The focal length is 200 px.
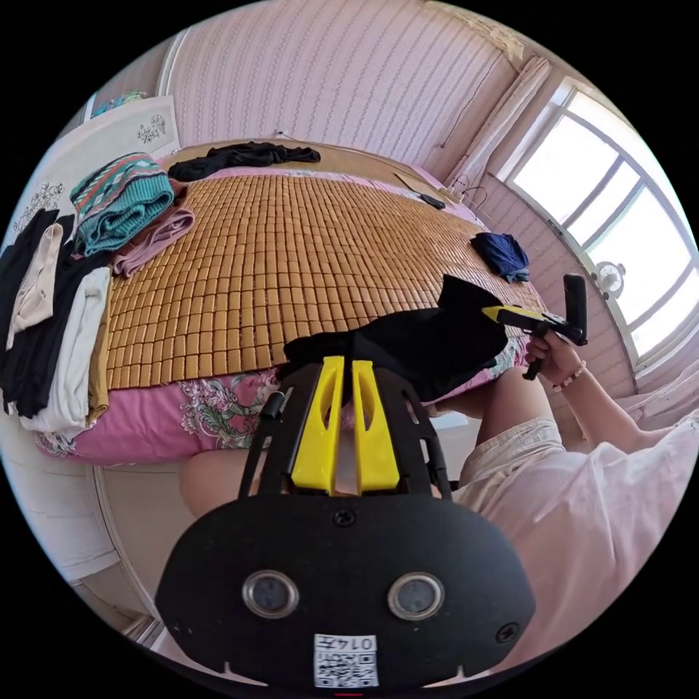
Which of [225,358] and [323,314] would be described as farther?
[323,314]

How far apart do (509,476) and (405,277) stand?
0.562 metres

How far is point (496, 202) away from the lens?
4.770ft

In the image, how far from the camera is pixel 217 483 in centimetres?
23.6

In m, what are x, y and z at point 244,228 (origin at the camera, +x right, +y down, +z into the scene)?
(-0.311, -0.372, 0.479)

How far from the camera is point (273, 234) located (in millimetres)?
495

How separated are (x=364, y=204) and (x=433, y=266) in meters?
0.406

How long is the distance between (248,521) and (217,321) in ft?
1.323

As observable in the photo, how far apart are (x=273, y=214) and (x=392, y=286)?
45.0 centimetres

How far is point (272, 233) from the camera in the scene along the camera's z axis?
49.7 centimetres

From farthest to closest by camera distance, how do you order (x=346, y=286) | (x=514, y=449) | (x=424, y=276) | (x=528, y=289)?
(x=528, y=289)
(x=424, y=276)
(x=346, y=286)
(x=514, y=449)

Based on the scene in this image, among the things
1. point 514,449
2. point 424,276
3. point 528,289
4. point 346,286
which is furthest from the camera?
point 528,289

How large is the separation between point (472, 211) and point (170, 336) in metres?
2.190

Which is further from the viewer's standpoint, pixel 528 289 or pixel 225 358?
pixel 528 289

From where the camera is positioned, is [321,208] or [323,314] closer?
[323,314]

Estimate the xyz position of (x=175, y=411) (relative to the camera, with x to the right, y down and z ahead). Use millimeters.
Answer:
(-303, 95, 268)

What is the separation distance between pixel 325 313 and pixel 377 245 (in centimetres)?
35.3

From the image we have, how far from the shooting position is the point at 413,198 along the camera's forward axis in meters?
0.970

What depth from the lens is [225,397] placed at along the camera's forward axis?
30.8cm

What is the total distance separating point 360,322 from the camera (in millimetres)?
452

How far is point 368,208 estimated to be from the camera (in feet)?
2.378

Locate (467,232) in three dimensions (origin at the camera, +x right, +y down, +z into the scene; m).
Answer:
(0.703, -0.751, 0.994)

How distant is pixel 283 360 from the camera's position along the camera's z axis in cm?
35.5
